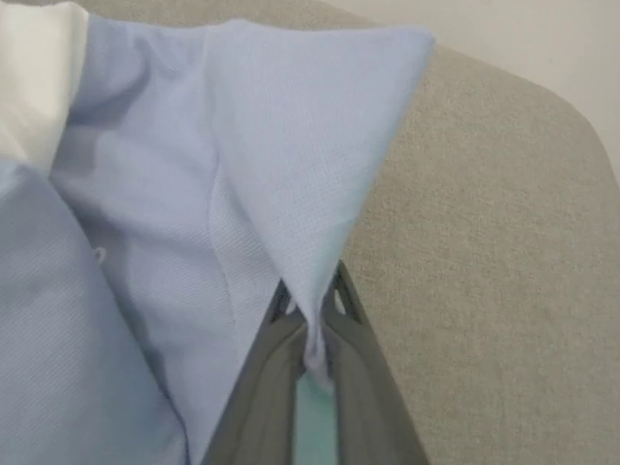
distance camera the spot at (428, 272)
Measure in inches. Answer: 8.4 in.
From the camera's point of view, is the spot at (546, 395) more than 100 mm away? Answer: Yes.
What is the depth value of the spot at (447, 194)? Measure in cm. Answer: 24.3 cm.
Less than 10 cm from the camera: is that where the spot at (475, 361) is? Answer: No.
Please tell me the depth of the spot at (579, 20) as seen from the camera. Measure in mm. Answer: 402 mm.
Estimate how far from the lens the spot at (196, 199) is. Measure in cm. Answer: 15.2 cm.
